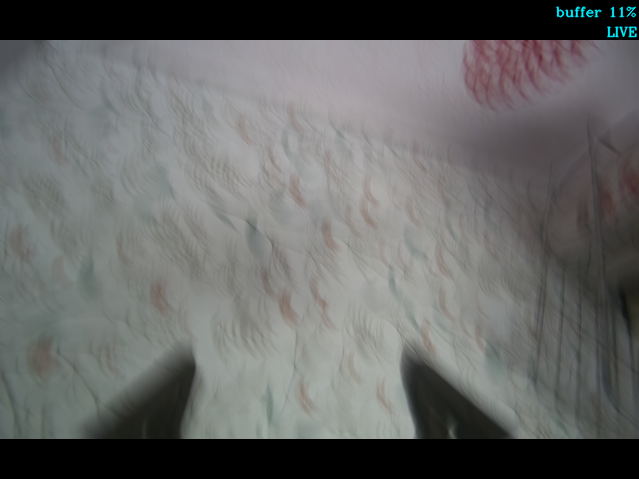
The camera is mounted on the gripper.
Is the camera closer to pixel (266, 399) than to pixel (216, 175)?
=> yep
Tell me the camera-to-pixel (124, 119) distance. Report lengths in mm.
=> approx. 302 millimetres
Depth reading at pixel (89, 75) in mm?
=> approx. 322 millimetres
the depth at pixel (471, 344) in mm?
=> approx. 278 millimetres
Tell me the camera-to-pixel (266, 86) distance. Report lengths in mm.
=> approx. 415 millimetres
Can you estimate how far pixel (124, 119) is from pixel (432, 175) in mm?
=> approx. 489 millimetres
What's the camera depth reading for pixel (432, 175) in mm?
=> approx. 404 millimetres
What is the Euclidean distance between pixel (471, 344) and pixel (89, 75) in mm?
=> approx. 623 millimetres
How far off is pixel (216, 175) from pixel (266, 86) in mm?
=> approx. 226 millimetres
